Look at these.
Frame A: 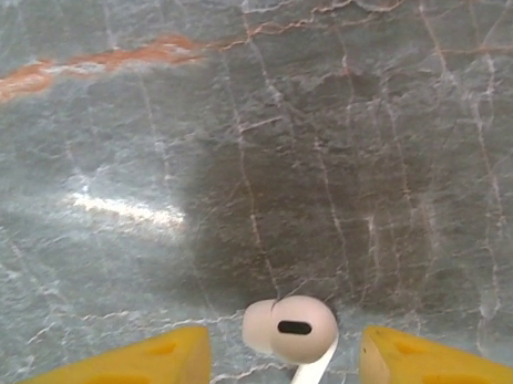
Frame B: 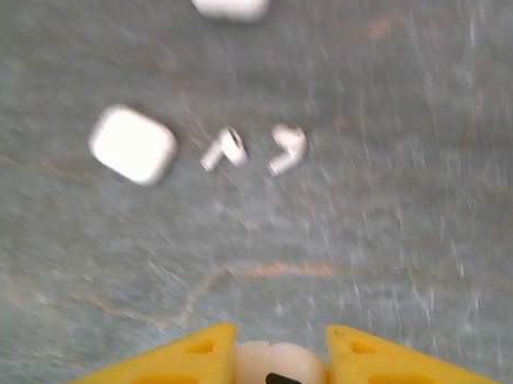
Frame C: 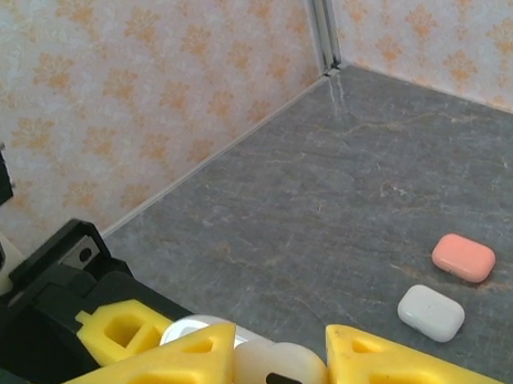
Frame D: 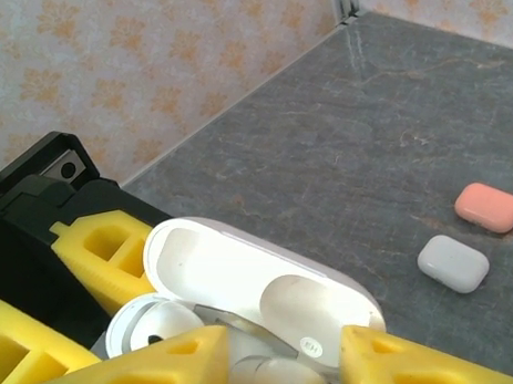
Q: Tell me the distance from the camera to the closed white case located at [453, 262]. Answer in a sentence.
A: The closed white case located at [453, 262] sits about 393 mm away.
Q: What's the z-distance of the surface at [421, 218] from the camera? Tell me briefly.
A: Roughly 457 mm.
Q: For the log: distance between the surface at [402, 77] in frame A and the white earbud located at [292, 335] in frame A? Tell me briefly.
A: About 60 mm, straight-line.
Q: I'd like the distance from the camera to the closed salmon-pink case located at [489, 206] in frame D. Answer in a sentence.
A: I'd say 418 mm.
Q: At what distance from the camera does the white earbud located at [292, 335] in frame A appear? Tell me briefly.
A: 96 mm.
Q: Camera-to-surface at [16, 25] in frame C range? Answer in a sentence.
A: I'd say 562 mm.
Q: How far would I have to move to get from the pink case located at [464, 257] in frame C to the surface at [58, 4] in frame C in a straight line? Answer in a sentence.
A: That's roughly 591 mm.
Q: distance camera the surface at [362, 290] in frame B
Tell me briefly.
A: About 261 mm.
